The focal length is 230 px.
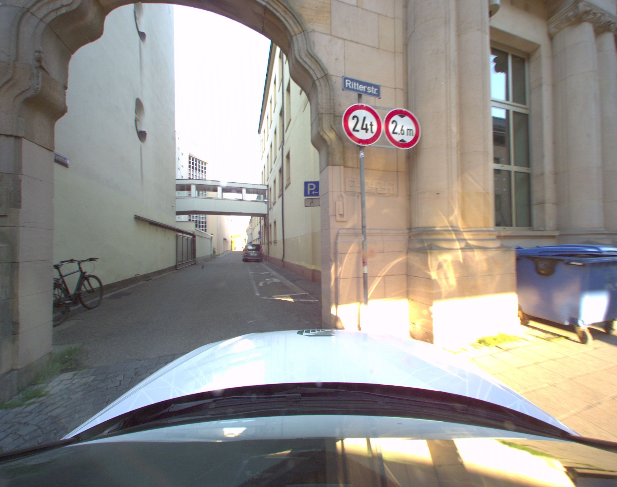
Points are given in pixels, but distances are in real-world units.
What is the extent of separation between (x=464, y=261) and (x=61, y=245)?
532 centimetres

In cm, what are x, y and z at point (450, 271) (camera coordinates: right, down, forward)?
(196, 41, 328)

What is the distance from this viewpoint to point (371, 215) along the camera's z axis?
140 inches

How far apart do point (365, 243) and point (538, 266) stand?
272cm

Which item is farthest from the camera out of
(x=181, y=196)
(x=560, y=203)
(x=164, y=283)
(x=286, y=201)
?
(x=181, y=196)

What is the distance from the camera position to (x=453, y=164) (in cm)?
368

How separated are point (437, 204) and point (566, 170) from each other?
358 centimetres

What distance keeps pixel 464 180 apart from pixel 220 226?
46.7 m

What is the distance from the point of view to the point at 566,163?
462cm

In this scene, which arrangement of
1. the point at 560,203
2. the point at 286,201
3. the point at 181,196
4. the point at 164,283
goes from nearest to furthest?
the point at 560,203 → the point at 164,283 → the point at 286,201 → the point at 181,196

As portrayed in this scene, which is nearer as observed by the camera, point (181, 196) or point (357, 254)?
point (357, 254)

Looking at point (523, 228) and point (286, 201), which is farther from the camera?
point (286, 201)

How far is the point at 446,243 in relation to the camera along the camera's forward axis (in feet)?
10.8

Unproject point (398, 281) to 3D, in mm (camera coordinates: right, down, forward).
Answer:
(1335, 604, 3607)

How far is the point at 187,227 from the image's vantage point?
1853 cm

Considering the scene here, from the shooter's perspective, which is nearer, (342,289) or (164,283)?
(342,289)

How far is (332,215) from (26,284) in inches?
139

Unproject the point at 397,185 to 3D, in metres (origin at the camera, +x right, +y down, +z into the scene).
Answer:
(1.39, -0.92, 3.77)

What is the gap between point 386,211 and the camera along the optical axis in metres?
3.68

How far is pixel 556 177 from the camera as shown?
4771 mm

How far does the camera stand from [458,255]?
3.33 metres

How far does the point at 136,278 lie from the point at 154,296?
298 cm

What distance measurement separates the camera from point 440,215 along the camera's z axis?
3.38 meters
